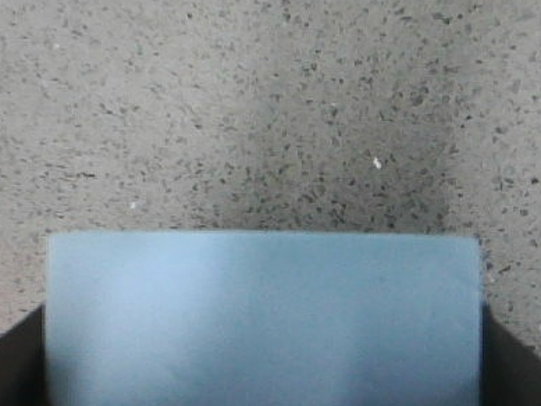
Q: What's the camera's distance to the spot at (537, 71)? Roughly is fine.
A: About 213 millimetres
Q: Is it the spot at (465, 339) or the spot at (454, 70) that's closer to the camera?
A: The spot at (465, 339)
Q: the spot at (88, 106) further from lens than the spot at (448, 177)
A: Yes
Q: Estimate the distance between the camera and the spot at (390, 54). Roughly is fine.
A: About 231 millimetres
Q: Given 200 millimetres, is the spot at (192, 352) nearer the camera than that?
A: Yes
